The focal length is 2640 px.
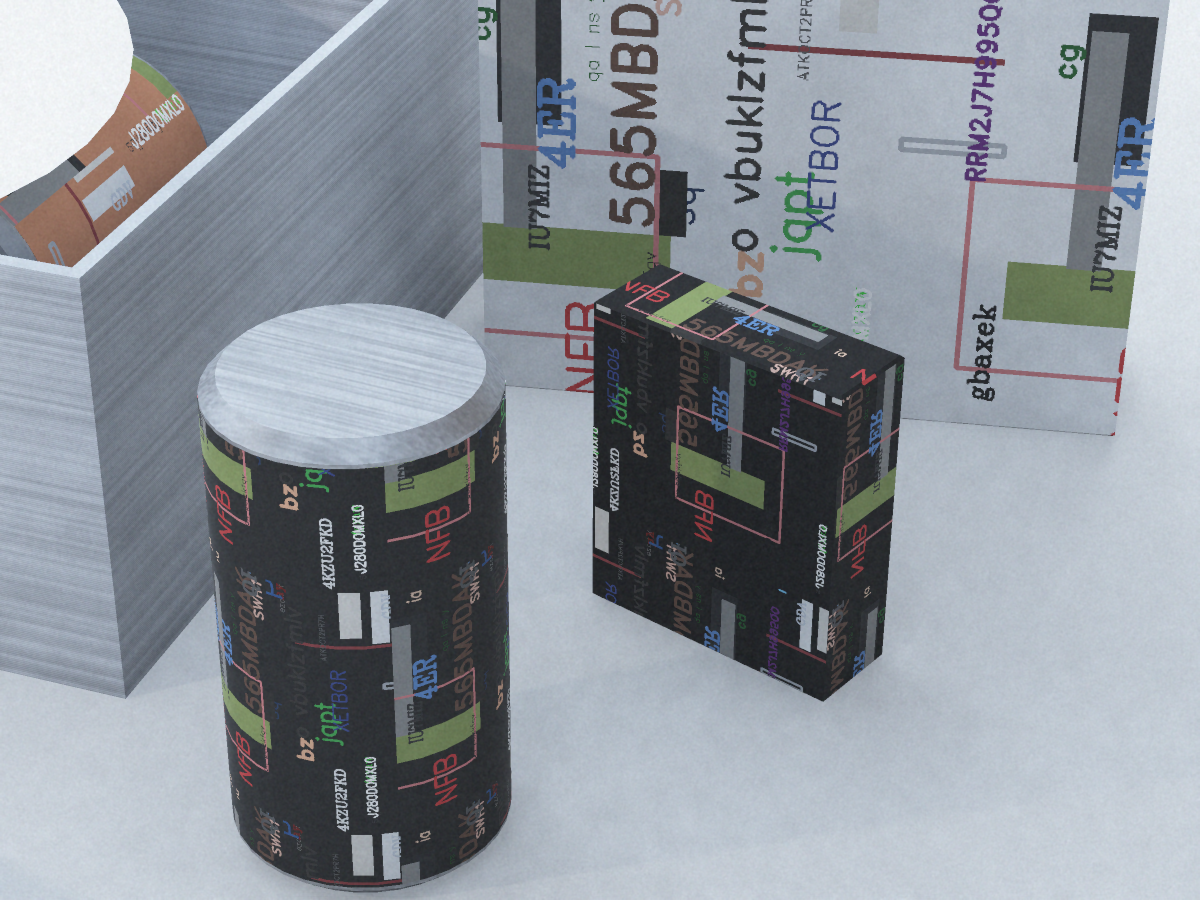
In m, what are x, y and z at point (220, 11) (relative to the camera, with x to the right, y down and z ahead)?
(-0.124, -0.143, 0.860)

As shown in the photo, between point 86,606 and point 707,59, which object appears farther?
point 707,59

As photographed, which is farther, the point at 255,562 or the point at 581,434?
the point at 581,434

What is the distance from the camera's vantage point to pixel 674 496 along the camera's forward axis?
67.0 cm

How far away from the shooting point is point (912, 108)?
2.405 feet

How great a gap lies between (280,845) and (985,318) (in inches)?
10.94

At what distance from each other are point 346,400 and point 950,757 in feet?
0.621

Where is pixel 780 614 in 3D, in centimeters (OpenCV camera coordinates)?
(4.5, 4.1, 66.3)

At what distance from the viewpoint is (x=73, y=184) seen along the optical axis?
0.773m

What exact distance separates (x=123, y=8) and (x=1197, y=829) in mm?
454

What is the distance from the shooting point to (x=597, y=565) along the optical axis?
27.57 inches

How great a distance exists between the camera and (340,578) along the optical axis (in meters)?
0.554

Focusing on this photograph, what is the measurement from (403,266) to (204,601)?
0.141 m

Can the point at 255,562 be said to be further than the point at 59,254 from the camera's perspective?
No

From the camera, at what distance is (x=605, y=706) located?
26.18 inches

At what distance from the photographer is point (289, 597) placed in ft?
1.835

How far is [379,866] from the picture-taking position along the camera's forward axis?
59.6 cm
